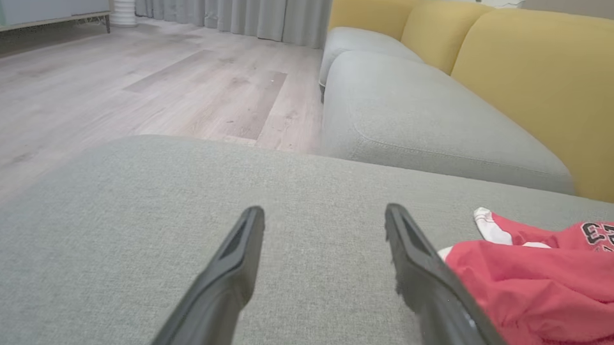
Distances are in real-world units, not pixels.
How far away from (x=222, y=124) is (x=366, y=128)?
2.875 ft

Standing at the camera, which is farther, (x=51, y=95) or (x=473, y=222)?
(x=51, y=95)

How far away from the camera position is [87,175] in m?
0.354

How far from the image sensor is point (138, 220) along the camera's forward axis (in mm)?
290

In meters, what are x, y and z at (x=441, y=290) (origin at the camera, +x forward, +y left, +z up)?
(0.068, -0.031, -0.027)

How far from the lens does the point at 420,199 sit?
1.250 feet

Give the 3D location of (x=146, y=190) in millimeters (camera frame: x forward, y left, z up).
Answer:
(333, 168, -20)

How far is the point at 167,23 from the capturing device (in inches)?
133.66

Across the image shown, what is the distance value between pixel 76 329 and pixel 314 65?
2825mm

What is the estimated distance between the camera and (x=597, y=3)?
1108 millimetres

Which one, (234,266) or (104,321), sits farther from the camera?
(104,321)

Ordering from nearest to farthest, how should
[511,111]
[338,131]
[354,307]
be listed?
1. [354,307]
2. [338,131]
3. [511,111]

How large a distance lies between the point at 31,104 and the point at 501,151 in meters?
1.675

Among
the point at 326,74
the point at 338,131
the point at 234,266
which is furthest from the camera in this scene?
the point at 326,74

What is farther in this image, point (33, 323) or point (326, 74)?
point (326, 74)

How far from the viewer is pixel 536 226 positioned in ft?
1.177

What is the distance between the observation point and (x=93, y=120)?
125.1cm

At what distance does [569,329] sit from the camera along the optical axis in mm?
188

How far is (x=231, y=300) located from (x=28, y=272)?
0.823 ft

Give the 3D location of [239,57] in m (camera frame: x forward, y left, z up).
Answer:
(2.591, 0.539, 0.933)

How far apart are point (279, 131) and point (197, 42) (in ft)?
6.182

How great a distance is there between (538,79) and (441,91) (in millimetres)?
293

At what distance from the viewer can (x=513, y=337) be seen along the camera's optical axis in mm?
190
